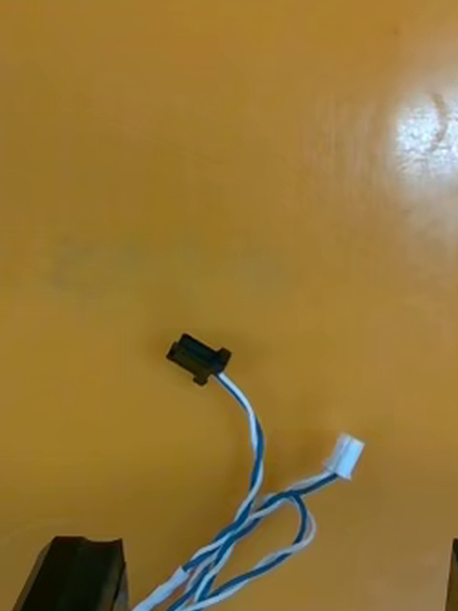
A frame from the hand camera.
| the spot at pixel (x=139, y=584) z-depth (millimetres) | 164 |
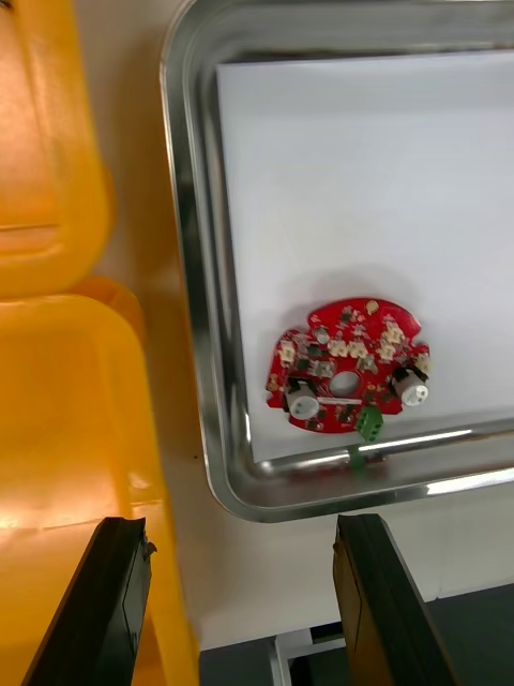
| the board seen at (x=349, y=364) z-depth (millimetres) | 235 |
